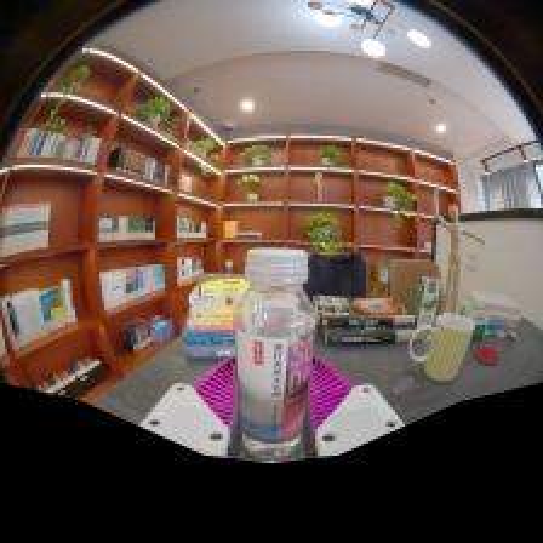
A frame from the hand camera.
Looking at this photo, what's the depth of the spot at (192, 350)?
Measured from the camera, the spot at (192, 350) is 32 cm away.
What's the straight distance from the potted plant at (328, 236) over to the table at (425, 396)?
The distance from the potted plant at (328, 236) to the table at (425, 396) is 220 cm.
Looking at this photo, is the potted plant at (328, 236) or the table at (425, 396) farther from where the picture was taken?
Of the potted plant at (328, 236) and the table at (425, 396), the camera is farther from the potted plant.
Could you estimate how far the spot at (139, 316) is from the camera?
From where the picture was taken, the spot at (139, 316) is about 159 cm away.
